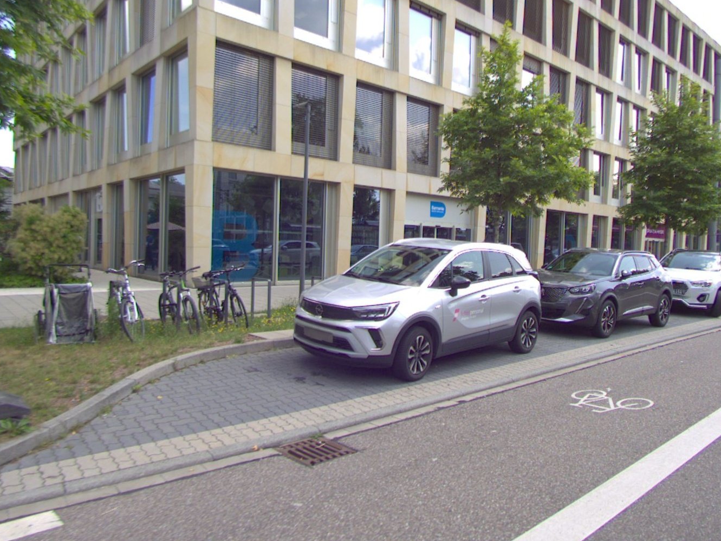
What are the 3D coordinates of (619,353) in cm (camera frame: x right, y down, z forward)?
(409, 125, 863)

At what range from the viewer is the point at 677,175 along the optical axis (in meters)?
23.5

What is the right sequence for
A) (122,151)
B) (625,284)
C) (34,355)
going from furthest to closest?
1. (122,151)
2. (625,284)
3. (34,355)

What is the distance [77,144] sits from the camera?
2566 cm

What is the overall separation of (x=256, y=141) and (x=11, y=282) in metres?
7.95

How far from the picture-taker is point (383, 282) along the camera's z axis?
6580 millimetres

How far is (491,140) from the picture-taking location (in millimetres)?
15365

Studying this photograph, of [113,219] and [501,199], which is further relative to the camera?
[113,219]

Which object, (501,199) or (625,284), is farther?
(501,199)

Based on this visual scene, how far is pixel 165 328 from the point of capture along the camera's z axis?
8.69 meters

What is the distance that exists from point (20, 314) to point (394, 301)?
7869 millimetres

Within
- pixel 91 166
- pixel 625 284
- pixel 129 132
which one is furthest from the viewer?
pixel 91 166

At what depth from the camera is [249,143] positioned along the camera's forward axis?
55.4 ft

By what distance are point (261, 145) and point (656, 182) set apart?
1711cm

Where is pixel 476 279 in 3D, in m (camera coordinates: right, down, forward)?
(1.54, 0.12, 7.21)

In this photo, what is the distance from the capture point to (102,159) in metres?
21.8

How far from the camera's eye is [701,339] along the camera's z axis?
9954 mm

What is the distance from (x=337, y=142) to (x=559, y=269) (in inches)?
424

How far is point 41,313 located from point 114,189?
15391 mm

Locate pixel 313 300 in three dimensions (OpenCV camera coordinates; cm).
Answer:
(-57, 34, 653)

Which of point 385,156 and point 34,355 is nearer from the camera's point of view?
point 34,355

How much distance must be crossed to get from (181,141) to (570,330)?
1214cm

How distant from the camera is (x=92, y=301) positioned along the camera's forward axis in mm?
8098
